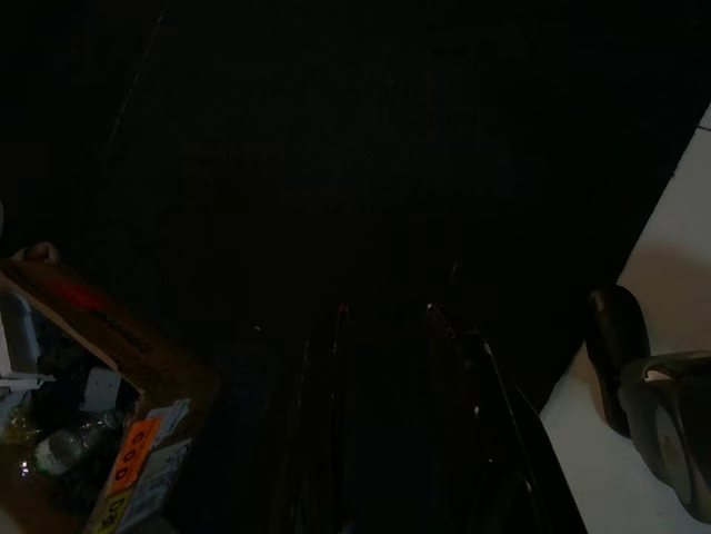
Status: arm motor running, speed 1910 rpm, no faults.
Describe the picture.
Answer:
A dimly lit view over a black surface, with an open cardboard box of assorted items at the left, dark gripper jaws at the bottom and a dark and grey object on a pale floor at the right.
Is the surface at column 448, row 322 or is the cardboard box at column 107, row 441 the farther one from the camera?
Answer:
The cardboard box at column 107, row 441
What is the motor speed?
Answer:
1910 rpm
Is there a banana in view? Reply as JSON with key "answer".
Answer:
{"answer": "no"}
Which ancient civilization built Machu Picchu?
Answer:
The Inca
Work out whether the surface at column 302, row 441 or the surface at column 461, row 209 is the more distant one.
Answer:
The surface at column 461, row 209
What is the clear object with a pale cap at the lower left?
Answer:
A plastic bottle
